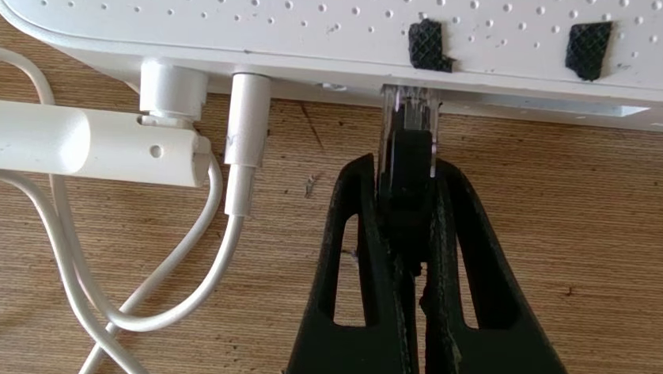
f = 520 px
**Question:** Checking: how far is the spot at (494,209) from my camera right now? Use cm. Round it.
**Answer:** The depth is 15 centimetres.

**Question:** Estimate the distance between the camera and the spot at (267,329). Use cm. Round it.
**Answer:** Its depth is about 15 centimetres.

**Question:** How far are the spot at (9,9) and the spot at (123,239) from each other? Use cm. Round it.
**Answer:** Estimated: 7 centimetres.

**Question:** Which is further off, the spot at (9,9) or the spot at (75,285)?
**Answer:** That would be the spot at (75,285).

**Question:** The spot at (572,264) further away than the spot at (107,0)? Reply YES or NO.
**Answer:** YES

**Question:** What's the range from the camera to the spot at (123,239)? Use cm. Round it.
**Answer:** Close to 15 centimetres.

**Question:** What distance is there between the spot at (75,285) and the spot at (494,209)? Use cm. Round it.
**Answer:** Around 12 centimetres.

